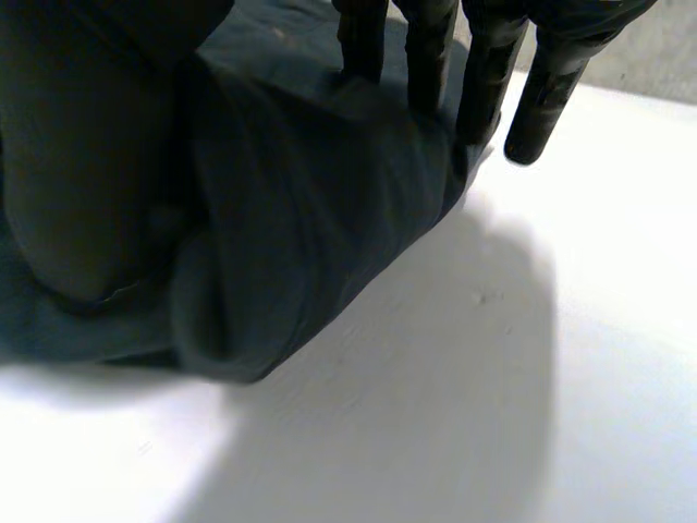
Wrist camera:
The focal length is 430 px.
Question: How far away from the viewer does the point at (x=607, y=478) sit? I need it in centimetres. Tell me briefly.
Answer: Along the camera's viewing axis, the point at (x=607, y=478) is 9.9 centimetres out.

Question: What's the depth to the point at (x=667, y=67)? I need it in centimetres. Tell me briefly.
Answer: From where the picture was taken, the point at (x=667, y=67) is about 52.7 centimetres away.

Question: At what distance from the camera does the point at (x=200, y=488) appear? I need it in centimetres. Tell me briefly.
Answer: The point at (x=200, y=488) sits 8.7 centimetres from the camera.

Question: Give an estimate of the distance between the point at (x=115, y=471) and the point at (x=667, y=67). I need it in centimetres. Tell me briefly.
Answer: As the crow flies, the point at (x=115, y=471) to the point at (x=667, y=67) is 68.6 centimetres.

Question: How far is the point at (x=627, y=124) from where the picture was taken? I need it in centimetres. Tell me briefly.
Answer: The distance between the lens and the point at (x=627, y=124) is 37.9 centimetres.

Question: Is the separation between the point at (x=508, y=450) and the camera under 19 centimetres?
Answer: yes

